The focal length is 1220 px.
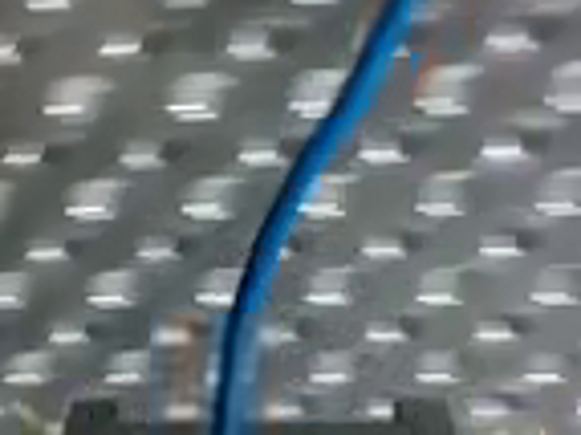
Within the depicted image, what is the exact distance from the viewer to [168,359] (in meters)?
0.236

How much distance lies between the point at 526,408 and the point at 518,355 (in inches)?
0.57

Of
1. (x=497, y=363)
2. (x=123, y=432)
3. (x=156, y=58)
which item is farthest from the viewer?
(x=497, y=363)

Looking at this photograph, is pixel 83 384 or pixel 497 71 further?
pixel 83 384

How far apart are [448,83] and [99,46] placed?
2.21 inches

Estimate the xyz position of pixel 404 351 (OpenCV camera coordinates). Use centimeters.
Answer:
(2.2, 2.6, 23.3)

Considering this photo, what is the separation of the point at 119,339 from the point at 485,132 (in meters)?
0.080

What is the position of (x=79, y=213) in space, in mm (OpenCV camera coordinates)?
(-38, -1, 216)

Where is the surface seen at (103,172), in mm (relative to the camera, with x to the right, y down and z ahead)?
(-32, -8, 211)

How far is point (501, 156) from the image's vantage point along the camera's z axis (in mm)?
207

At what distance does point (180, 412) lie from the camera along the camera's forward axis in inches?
9.60

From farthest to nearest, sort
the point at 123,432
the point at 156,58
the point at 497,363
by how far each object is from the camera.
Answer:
the point at 497,363
the point at 156,58
the point at 123,432

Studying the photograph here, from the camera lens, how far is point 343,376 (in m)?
0.237

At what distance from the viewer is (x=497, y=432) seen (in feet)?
0.806

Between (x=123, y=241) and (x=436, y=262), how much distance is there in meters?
0.056

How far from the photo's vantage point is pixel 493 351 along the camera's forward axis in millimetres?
232

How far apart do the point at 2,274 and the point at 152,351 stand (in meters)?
0.033

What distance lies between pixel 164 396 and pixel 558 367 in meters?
0.077

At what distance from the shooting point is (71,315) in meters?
0.230

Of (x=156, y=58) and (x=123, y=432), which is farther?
(x=156, y=58)

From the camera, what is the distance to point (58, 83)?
20.0cm

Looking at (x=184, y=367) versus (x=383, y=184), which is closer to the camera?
(x=383, y=184)

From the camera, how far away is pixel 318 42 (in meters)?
0.195
